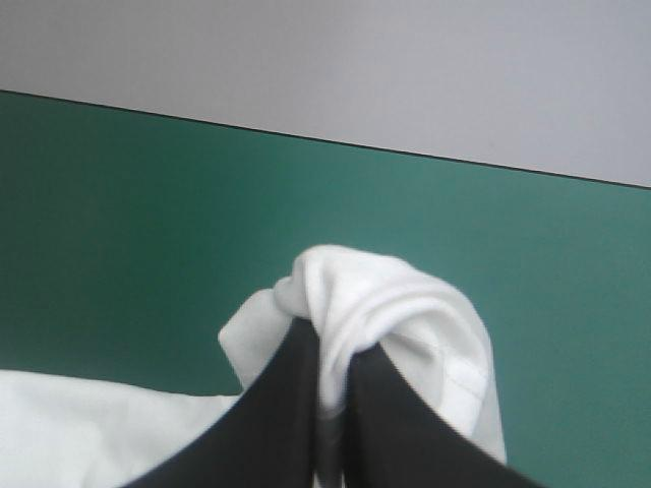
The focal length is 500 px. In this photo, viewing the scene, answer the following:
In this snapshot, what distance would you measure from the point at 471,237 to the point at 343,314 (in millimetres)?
245

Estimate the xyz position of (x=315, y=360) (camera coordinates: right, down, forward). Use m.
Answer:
(-0.002, 0.027, 0.097)

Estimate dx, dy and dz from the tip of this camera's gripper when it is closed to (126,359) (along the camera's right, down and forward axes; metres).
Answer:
(-0.115, 0.048, 0.168)

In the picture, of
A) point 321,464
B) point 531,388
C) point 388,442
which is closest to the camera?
point 388,442

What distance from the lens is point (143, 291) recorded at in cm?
31.0

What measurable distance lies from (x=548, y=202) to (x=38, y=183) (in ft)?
1.144

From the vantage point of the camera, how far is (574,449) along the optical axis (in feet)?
0.874

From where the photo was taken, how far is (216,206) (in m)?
0.339

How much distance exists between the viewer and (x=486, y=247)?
1.066 ft

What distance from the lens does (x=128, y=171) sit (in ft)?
1.159

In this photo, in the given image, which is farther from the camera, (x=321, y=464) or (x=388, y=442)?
(x=321, y=464)

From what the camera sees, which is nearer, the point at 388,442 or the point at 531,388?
the point at 388,442

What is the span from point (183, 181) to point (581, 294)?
26.7cm

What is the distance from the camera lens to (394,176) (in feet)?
1.150

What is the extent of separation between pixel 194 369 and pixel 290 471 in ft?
0.792

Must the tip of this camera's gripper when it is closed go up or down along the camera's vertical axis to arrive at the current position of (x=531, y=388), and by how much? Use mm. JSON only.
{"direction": "down", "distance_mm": 62}

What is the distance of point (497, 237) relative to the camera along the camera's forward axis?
32.8 centimetres

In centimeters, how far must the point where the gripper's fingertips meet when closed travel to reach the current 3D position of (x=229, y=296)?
19.6

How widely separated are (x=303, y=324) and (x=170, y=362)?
0.670ft

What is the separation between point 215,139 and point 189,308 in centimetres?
12.7

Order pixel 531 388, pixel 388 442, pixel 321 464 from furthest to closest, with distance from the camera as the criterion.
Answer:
pixel 531 388
pixel 321 464
pixel 388 442

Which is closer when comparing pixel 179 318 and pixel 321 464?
pixel 321 464

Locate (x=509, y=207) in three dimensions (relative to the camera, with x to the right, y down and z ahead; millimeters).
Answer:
(124, -8, 339)

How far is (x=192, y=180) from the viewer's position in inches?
13.75

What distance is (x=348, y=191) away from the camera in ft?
1.130

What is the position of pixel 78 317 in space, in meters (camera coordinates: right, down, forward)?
(-0.147, 0.058, 0.303)

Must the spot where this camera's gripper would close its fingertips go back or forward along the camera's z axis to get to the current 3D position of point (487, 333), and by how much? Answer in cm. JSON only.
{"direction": "forward", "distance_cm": 17.1}
